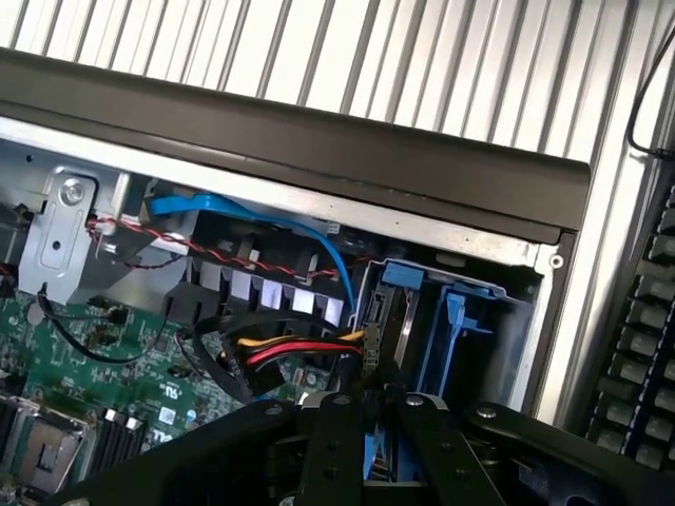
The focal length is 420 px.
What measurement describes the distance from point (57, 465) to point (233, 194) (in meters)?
0.332

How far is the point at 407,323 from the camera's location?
186mm

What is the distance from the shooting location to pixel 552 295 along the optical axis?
0.157 m

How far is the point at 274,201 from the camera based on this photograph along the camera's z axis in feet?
0.584

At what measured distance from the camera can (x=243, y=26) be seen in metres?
0.383

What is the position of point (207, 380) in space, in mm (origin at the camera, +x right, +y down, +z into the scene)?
(-106, 100, 336)

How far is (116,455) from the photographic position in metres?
0.343

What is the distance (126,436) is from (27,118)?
0.259m

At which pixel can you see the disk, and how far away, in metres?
(383,322), 0.184 metres

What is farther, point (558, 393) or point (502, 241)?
point (558, 393)

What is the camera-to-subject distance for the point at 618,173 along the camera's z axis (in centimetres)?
31.7

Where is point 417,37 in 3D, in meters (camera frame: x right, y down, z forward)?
(0.069, -0.190, 0.355)

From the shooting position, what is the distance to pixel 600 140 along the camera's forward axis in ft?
1.061

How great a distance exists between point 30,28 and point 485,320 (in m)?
0.514

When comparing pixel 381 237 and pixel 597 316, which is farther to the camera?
pixel 597 316

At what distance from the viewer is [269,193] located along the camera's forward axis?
0.586 feet

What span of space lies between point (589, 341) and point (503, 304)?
148 millimetres

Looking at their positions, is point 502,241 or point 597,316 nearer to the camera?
point 502,241
